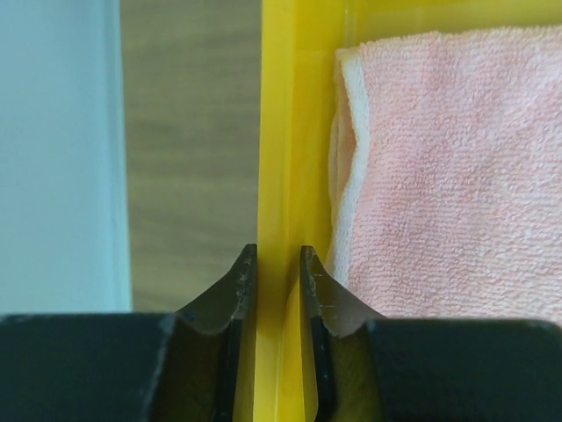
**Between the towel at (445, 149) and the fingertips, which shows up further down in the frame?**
the fingertips

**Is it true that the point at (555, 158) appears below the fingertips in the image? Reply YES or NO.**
NO

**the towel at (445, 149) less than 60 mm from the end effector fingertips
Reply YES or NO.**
NO

